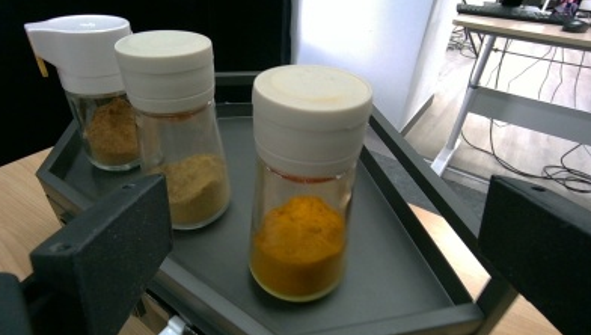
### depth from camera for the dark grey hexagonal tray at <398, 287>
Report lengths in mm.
200mm

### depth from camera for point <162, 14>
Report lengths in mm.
1273mm

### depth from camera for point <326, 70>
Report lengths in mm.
158mm

